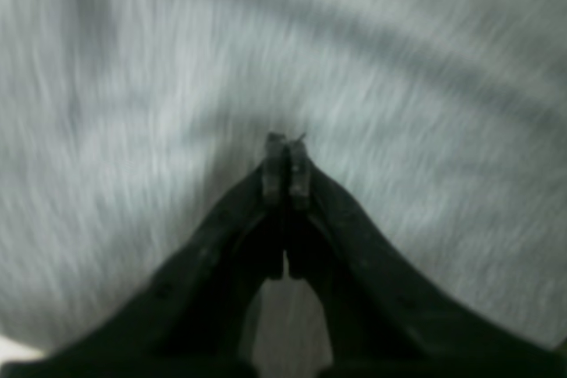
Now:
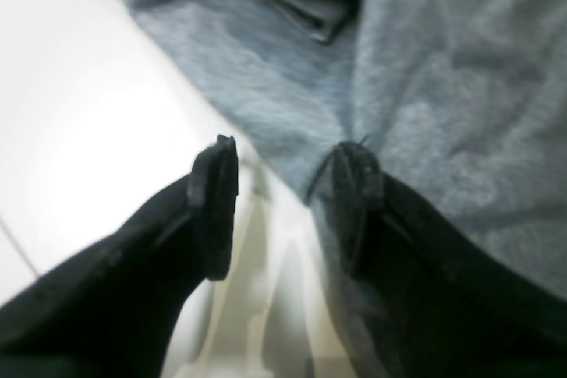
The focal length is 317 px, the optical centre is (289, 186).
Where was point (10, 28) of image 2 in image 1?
out of view
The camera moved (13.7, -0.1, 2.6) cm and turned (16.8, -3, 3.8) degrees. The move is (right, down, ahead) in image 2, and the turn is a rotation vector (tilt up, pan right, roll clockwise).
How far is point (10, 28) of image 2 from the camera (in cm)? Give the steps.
Same point in image 1: out of view, so can't triangulate
Depth ≈ 13.7 cm
